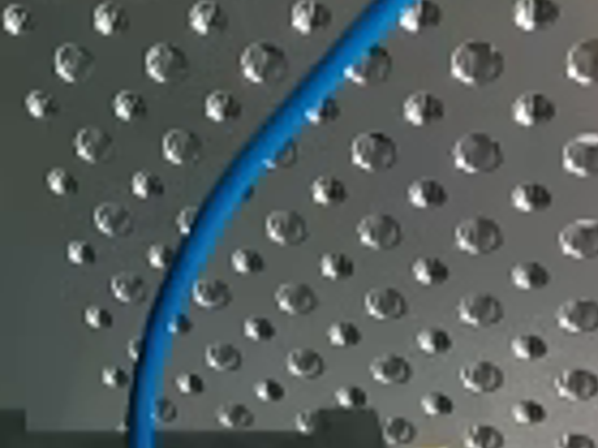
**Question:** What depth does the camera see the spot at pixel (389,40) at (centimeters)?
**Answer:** It's roughly 24.7 cm from the lens.

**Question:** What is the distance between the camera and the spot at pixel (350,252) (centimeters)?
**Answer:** 28.1 cm.

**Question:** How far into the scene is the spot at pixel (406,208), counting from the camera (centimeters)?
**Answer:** I'd estimate 27.1 cm.

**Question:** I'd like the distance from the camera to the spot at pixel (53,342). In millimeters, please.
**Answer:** Roughly 320 mm from the viewpoint.

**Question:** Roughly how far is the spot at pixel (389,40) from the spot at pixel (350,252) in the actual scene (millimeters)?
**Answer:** The distance is about 53 mm.

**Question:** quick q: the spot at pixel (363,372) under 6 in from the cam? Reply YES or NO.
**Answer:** NO

